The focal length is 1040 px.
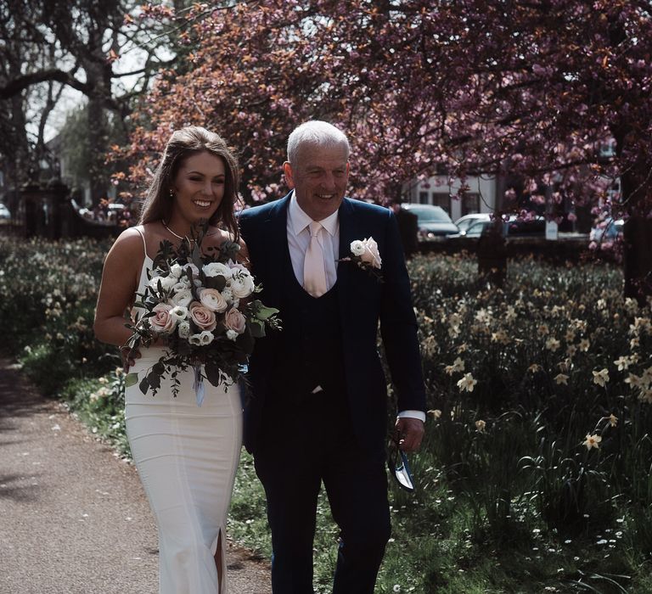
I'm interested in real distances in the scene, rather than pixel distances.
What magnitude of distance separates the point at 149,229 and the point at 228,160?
0.34 metres

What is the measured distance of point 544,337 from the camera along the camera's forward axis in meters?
7.08

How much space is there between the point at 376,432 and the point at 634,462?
1979 mm

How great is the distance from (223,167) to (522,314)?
587 cm

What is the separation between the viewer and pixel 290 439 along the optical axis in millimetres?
3281

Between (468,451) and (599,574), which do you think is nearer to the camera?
(599,574)

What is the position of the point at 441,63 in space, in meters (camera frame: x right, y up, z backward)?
(0.80, 1.62, -7.19)

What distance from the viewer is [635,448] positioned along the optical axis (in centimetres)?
482

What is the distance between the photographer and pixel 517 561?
422 cm

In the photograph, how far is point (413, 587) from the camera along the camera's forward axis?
4164 mm

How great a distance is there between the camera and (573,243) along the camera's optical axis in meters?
21.2

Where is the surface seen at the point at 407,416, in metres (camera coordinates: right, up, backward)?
(0.27, -0.39, -3.43)

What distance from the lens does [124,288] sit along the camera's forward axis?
331 cm

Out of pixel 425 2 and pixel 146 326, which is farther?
pixel 425 2

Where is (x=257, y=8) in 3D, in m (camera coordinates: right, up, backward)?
(-0.57, 2.38, -8.59)

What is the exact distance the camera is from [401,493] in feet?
16.5

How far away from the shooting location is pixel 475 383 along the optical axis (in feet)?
19.1

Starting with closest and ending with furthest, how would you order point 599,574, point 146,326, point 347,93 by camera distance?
point 146,326 → point 599,574 → point 347,93

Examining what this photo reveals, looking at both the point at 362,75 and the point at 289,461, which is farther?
the point at 362,75

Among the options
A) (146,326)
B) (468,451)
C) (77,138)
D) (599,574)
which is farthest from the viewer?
(77,138)

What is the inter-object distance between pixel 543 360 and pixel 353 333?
346 centimetres

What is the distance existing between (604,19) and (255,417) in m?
4.80

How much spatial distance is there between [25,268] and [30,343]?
16.8 feet
